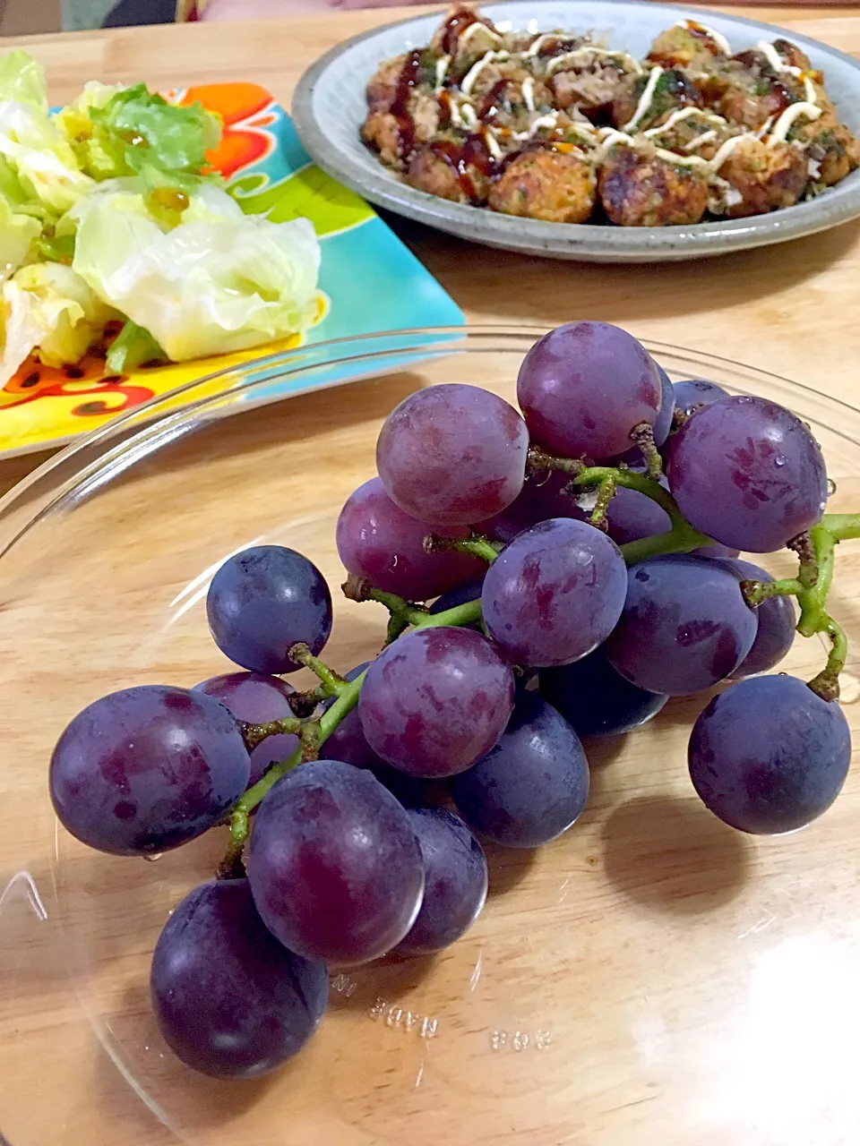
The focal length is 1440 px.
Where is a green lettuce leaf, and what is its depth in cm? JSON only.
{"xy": [199, 272], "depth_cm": 34.8}
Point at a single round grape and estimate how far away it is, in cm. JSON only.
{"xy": [146, 769], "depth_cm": 21.1}
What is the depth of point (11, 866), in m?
0.245
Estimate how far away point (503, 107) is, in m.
0.455
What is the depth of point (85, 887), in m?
0.244
